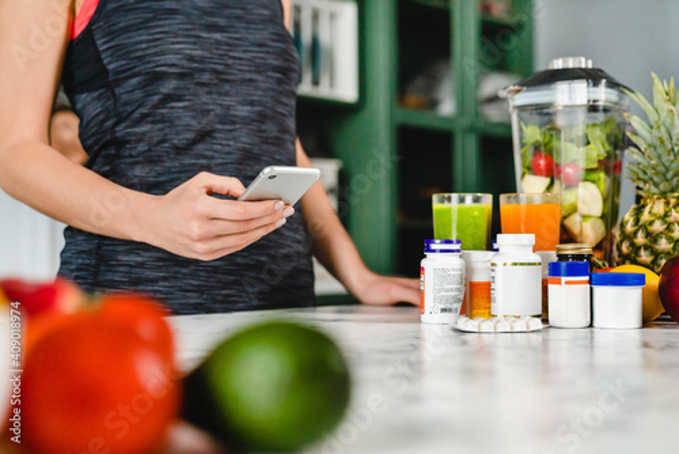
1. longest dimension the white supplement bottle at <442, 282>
3.7 inches
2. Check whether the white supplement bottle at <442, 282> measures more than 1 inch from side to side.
yes
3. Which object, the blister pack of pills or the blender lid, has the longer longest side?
the blender lid
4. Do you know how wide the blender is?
5.8 inches
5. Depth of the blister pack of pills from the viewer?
41.2 inches
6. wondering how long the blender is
10.9 inches
